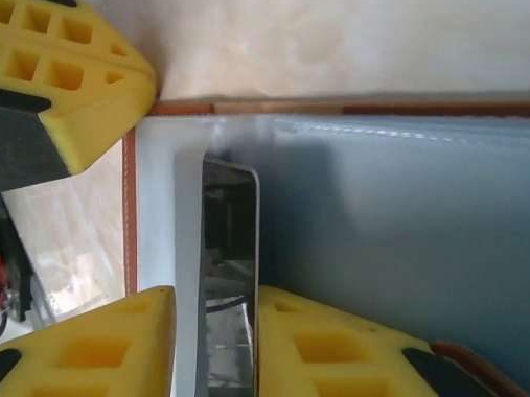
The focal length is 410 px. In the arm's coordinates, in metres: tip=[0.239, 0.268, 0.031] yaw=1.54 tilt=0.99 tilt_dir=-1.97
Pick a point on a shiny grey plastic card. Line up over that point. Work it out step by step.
Shiny grey plastic card: at (229, 209)
Where the gripper would land: (223, 302)
Gap right in the picture ≈ -0.001 m
Gap up in the picture ≈ 0.022 m
Picture right, in the arm's axes = (cos(yaw), sin(yaw)) = (cos(1.54), sin(1.54)) = (0.031, 1.000)
Picture up, in the arm's axes = (-sin(yaw), cos(yaw)) = (-1.000, 0.031)
Move = gap right * picture right + gap up * picture up = -0.001 * (0.031, 1.000) + 0.022 * (-1.000, 0.031) = (-0.022, 0.000) m
New position = tip + move = (0.239, 0.268) + (-0.022, 0.000) = (0.217, 0.268) m
Distance to move = sqrt((-0.022)^2 + 0.000^2) = 0.022 m
Lined up before moving (within 0.02 m)? 0.022 >= 0.02, so no
